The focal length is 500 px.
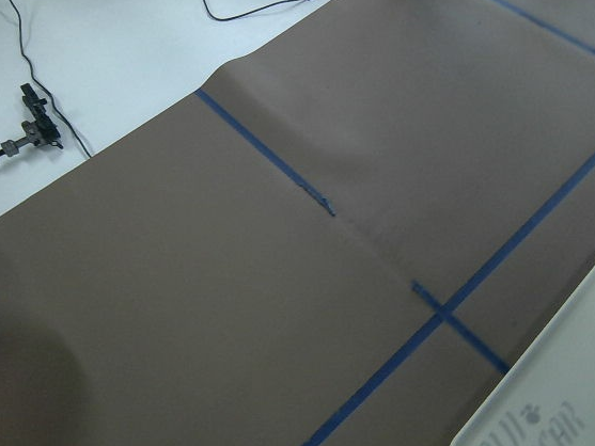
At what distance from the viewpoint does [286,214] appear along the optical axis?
1.733ft

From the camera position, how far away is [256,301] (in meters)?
0.482

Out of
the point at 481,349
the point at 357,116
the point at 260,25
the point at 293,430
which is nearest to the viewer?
the point at 293,430

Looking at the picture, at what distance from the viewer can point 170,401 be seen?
43.8cm

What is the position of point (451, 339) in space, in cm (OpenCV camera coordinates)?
(14.0, 10.7, 45.7)

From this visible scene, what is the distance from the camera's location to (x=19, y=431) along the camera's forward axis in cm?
42.8

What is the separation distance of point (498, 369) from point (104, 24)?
2.394 ft

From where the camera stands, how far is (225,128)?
591 mm

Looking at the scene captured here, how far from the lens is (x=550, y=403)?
425 mm

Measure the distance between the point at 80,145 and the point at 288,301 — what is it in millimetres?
370

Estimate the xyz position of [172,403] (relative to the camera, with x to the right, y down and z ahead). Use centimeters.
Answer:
(-11.0, 16.0, 43.7)

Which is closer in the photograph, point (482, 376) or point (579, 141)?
point (482, 376)

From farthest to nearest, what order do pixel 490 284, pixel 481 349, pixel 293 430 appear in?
pixel 490 284, pixel 481 349, pixel 293 430

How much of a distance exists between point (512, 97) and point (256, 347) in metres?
0.419

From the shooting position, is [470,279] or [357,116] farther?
[357,116]

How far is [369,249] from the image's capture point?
505 mm

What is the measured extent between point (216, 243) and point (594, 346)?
0.366 metres

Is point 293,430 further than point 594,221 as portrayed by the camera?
No

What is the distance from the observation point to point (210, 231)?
52.2 centimetres

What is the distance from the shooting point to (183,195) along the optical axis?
545 millimetres

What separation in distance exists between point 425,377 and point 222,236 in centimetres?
23.9

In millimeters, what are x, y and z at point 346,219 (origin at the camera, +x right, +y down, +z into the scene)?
(52, -4, 523)

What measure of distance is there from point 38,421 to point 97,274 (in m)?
0.143
